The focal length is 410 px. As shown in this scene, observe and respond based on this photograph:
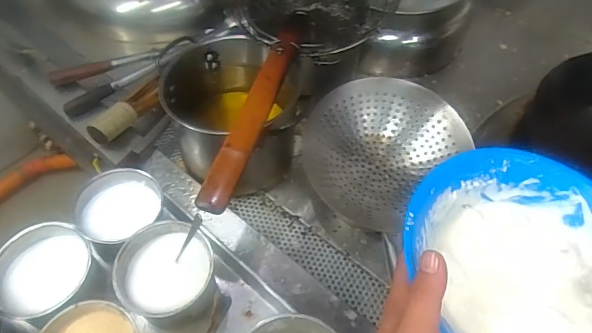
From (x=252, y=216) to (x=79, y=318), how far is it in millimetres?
330

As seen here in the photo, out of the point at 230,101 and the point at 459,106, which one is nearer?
the point at 230,101

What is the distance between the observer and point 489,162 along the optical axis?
15.80 inches

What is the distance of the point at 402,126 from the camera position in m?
0.811

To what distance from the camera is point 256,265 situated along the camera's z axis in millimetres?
660

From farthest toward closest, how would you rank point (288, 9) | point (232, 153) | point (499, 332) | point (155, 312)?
point (288, 9) → point (232, 153) → point (155, 312) → point (499, 332)

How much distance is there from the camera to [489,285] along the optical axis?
370 millimetres

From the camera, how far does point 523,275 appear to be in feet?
1.241

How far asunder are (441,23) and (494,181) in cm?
66.3

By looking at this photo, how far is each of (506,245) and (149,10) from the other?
3.321 ft

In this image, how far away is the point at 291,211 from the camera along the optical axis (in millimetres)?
765

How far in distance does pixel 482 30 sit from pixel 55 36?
1.182 meters

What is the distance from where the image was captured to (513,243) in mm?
399

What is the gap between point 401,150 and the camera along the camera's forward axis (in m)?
0.809

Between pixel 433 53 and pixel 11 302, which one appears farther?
pixel 433 53

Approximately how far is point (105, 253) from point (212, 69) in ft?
1.269

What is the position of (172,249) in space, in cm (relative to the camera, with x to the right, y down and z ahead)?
(-16.2, 10.8, 53.5)

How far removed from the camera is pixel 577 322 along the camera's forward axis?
0.354 meters

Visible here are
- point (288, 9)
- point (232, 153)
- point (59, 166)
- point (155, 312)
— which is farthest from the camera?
point (59, 166)

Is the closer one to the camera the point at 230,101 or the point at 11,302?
the point at 11,302

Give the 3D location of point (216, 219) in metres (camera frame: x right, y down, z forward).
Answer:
(-0.136, 0.090, 0.700)

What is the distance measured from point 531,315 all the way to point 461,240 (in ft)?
0.254

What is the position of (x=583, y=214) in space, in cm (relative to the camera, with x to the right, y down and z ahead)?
(26.4, 4.4, 40.1)
